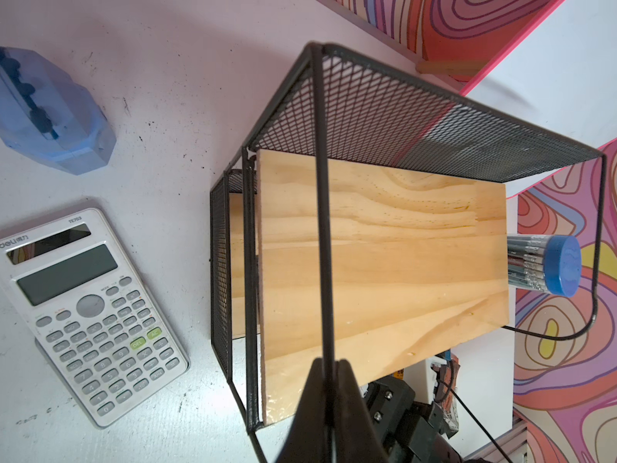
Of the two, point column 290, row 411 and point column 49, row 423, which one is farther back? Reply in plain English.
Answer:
Between point column 49, row 423 and point column 290, row 411, the one that lies farther from the camera is point column 49, row 423.
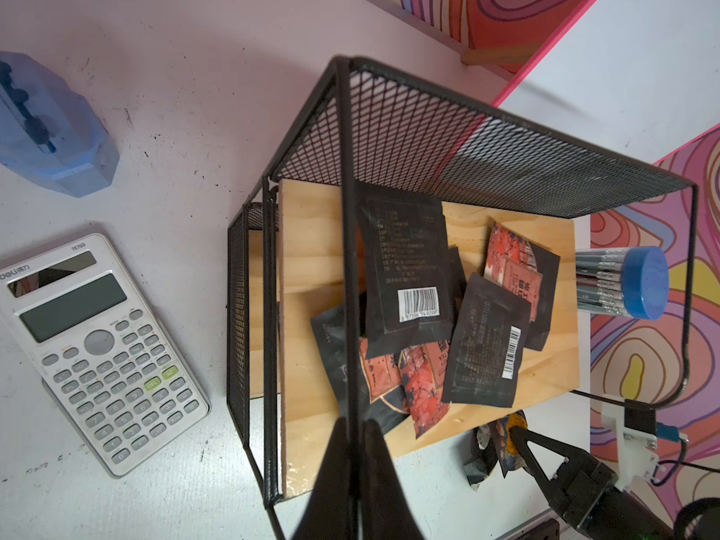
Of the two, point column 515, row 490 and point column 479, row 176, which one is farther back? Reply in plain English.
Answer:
Between point column 479, row 176 and point column 515, row 490, the one that lies farther from the camera is point column 515, row 490.
